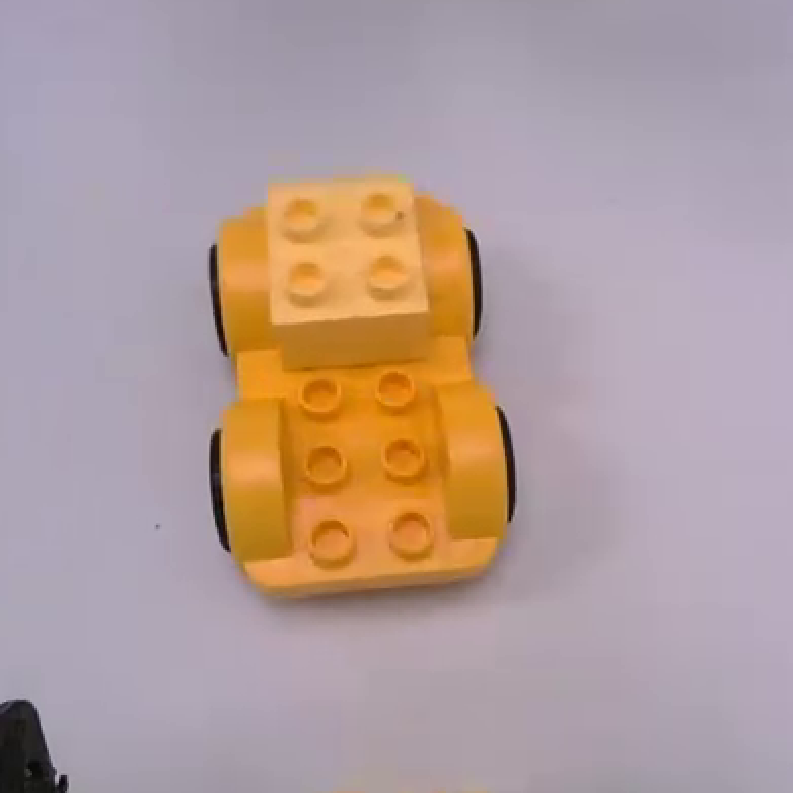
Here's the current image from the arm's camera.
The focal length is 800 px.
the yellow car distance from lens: 17 centimeters.
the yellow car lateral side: Left.
